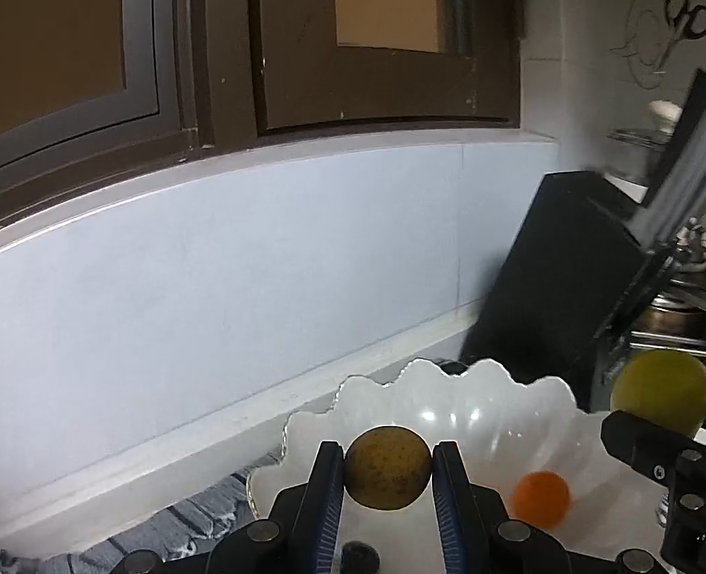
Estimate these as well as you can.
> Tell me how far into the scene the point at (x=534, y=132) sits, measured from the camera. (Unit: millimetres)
496 millimetres
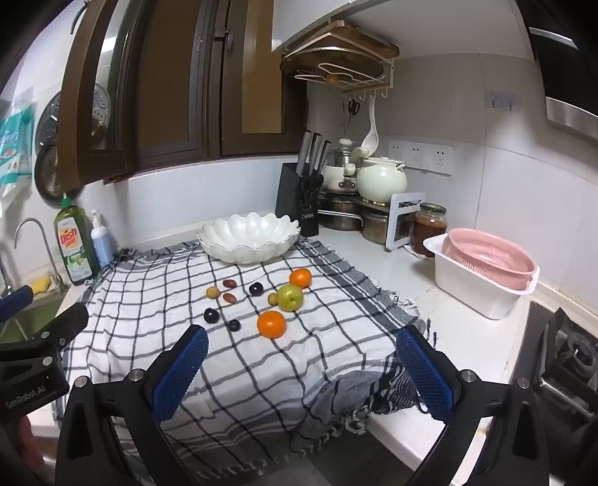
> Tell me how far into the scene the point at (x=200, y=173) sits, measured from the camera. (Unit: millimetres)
644 millimetres
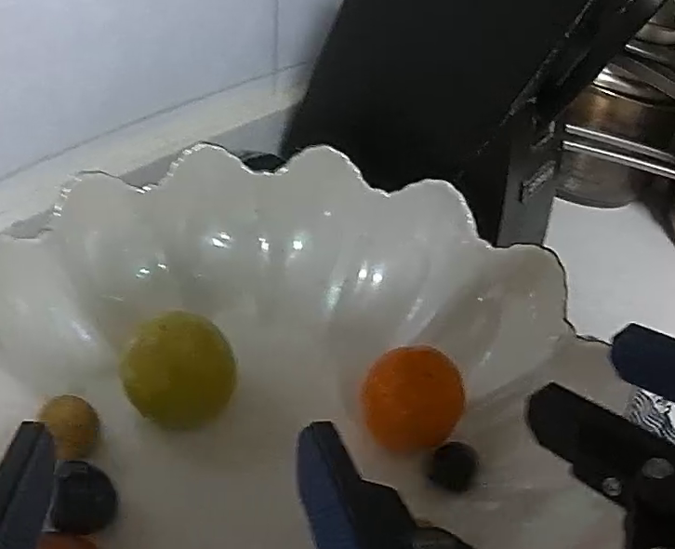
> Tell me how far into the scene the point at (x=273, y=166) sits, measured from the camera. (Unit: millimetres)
312 millimetres
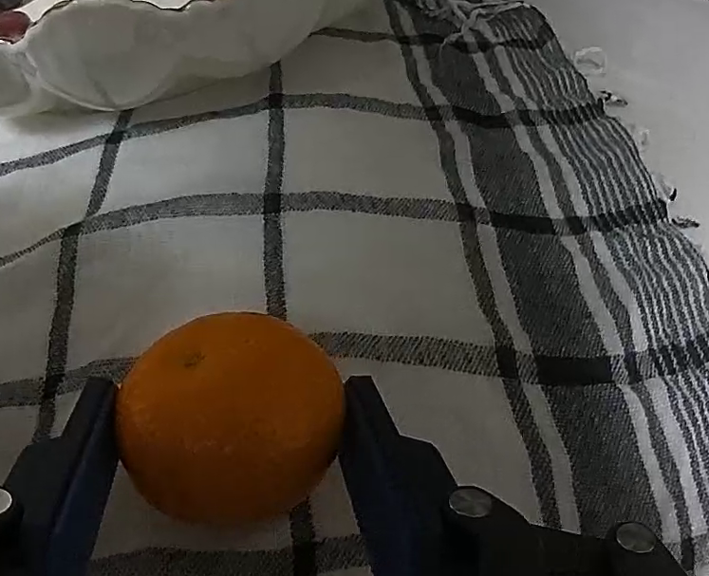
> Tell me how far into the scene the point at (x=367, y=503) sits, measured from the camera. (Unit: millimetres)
97 millimetres
